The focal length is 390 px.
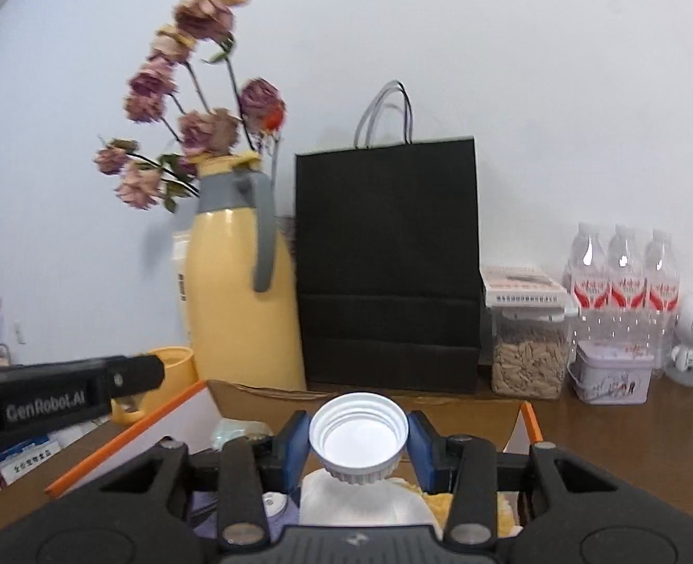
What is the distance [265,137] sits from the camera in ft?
1.336

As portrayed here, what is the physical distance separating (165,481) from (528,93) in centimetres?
62.9

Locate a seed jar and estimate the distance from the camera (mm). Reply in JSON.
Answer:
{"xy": [529, 348], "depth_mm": 435}

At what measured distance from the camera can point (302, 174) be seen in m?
0.533

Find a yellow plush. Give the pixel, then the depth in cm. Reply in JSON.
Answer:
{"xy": [438, 505], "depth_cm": 20.3}

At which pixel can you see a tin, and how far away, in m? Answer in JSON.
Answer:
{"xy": [613, 372], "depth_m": 0.393}

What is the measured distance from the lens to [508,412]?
0.304 metres

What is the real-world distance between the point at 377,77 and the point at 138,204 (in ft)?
1.357

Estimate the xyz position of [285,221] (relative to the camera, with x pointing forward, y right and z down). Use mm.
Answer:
(575, -91, -91)

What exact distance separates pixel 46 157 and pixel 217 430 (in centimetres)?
115.3

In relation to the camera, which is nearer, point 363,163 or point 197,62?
point 363,163

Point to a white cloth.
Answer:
(357, 502)

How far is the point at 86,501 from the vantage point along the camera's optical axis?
5.1 centimetres

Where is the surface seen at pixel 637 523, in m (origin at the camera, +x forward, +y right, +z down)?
(0.042, 0.050, 0.039)

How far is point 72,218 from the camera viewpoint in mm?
885

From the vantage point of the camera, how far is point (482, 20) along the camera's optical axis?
49.3 cm

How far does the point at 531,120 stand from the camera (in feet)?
1.654

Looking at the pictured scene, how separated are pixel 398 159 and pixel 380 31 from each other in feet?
0.906

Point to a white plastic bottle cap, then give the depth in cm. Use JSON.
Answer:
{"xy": [357, 434], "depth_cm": 11.8}

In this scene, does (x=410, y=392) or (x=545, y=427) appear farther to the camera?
(x=410, y=392)

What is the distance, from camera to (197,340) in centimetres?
44.4
